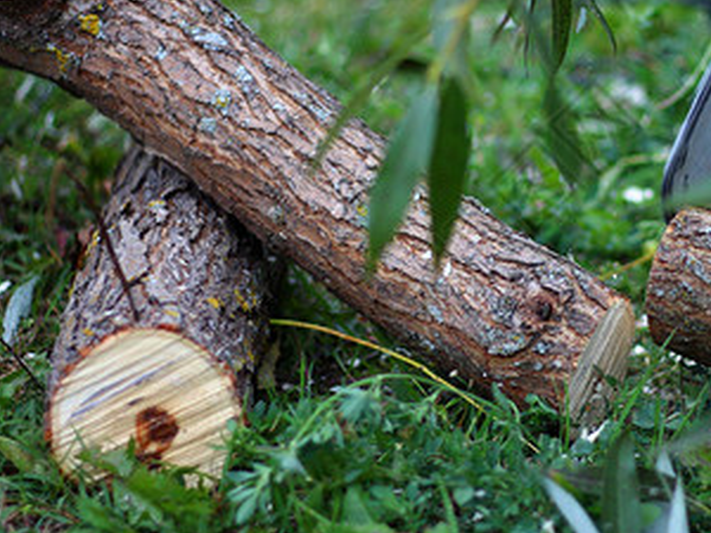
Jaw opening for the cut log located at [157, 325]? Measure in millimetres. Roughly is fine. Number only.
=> 117
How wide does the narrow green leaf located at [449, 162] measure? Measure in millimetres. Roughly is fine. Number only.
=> 16
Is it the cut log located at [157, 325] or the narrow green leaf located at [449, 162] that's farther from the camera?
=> cut log
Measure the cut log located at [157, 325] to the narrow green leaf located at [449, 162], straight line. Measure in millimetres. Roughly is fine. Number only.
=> 259
